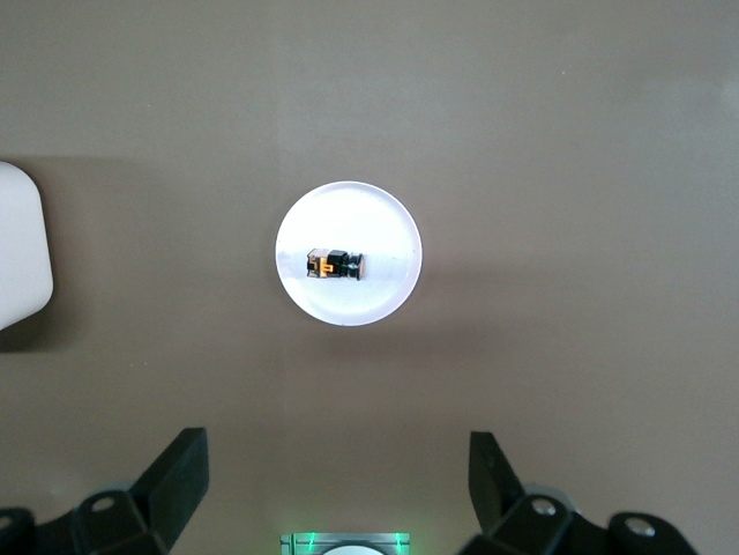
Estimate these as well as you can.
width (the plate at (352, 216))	19 cm
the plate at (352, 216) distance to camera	57 cm
